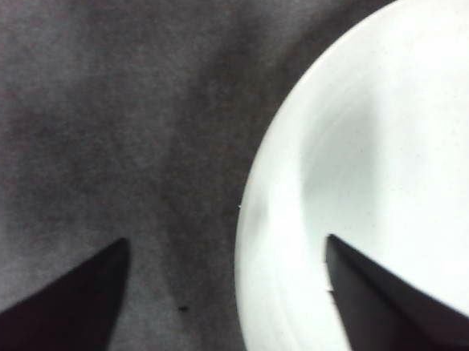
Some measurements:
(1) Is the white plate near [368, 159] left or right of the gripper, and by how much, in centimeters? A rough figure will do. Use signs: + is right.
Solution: +6
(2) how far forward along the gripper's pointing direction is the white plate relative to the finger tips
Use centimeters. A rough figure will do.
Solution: 4
